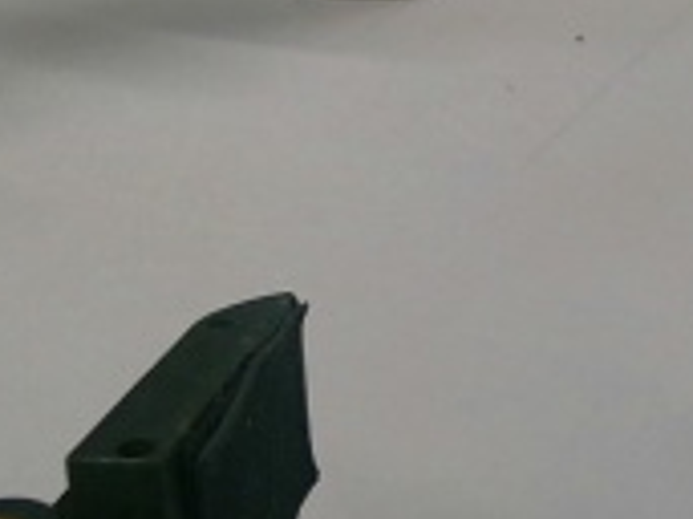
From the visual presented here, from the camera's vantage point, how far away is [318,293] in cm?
22.7

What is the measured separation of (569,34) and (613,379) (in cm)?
17.5

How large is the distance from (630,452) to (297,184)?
14.7 cm

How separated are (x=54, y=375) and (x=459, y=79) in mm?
160

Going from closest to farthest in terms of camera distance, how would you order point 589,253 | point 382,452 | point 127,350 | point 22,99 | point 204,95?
point 382,452 → point 589,253 → point 127,350 → point 204,95 → point 22,99

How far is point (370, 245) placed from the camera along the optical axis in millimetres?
238

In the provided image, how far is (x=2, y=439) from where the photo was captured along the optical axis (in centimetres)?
21.6

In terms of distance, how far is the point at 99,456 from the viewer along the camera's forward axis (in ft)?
0.232

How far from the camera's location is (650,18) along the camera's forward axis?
30.4 cm

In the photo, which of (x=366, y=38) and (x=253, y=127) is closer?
(x=253, y=127)

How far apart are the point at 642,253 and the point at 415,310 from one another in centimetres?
5.6

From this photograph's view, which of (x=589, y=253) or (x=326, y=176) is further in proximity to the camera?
(x=326, y=176)

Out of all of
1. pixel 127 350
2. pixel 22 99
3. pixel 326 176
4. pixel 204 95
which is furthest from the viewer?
pixel 22 99

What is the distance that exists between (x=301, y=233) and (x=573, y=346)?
0.094 meters

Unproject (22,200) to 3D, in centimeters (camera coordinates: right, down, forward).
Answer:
(-10.4, -1.8, 31.6)

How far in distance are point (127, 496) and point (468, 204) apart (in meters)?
0.181

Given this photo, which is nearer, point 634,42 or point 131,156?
point 634,42

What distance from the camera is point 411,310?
210 millimetres

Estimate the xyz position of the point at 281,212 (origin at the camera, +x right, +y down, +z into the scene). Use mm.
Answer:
(-17, -13, 264)

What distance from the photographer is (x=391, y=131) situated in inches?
11.28

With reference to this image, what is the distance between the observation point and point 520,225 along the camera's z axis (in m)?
0.226

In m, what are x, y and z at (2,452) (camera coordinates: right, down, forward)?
(-0.076, 0.044, 0.212)

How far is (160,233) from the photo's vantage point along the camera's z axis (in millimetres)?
275
